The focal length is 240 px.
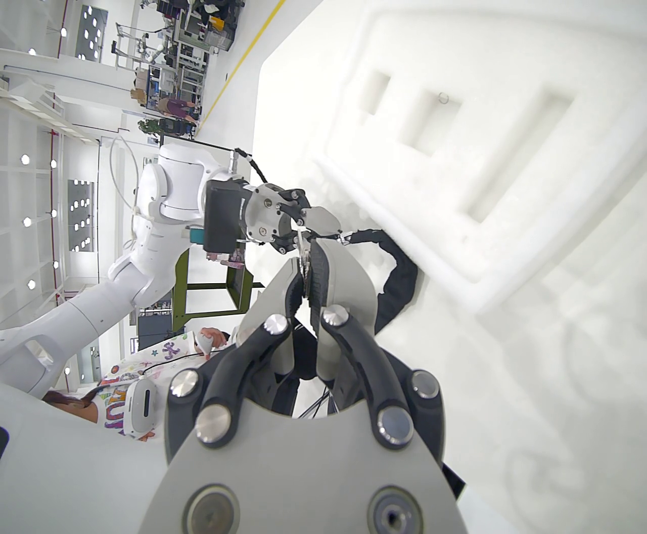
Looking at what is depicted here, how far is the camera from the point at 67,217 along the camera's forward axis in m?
5.36

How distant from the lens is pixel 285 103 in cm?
53.1

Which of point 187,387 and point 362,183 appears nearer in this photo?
point 187,387

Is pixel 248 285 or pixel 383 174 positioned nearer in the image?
pixel 383 174

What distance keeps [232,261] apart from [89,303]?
91.1 cm

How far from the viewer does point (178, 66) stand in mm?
4811

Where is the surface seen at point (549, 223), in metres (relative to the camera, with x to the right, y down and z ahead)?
(0.142, -0.021, 0.136)

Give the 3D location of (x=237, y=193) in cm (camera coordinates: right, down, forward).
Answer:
(-7.1, -5.8, 22.0)

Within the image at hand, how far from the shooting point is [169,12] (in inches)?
150.46

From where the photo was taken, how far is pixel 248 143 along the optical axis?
2821 mm

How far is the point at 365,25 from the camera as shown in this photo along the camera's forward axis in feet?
0.86

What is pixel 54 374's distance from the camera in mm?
376

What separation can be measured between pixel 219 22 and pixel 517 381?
5.33 m

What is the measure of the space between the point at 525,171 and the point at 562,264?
0.240 feet

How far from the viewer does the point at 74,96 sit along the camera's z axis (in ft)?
13.81

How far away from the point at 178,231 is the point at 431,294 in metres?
0.38

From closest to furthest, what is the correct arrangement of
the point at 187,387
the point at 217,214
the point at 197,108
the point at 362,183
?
the point at 187,387 → the point at 217,214 → the point at 362,183 → the point at 197,108
